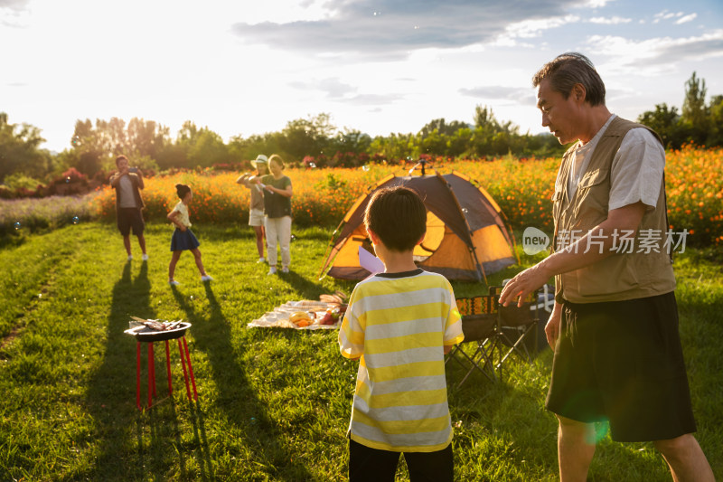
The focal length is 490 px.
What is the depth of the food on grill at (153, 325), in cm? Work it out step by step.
Opposite edges: (143, 324), (166, 326)
True span ~ 18.9 cm
Span in the image = sqrt((166 - 143)**2 + (326 - 324)**2) = 23 px
Distance from the camera = focal length * true span / span in the image = 490 * 18.9 / 23 = 402.7 cm
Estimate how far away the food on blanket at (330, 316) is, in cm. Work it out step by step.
Opposite edges: (337, 306), (323, 325)
True span ~ 28.5 cm
Span in the image = sqrt((337 - 323)**2 + (325 - 306)**2) = 24 px
Distance from the camera = focal length * true span / span in the image = 490 * 28.5 / 24 = 581.9 cm
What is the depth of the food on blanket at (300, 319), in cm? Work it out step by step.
Opposite edges: (289, 319), (313, 319)
True span ~ 28.7 cm
Span in the image = 313 - 289 = 24 px
Distance from the camera = focal length * true span / span in the image = 490 * 28.7 / 24 = 586.0 cm
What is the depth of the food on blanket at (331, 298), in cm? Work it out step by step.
Opposite edges: (319, 295), (346, 298)
True span ~ 36.7 cm
Span in the image = sqrt((346 - 319)**2 + (298 - 295)**2) = 27 px
Distance from the camera = focal length * true span / span in the image = 490 * 36.7 / 27 = 666.0 cm
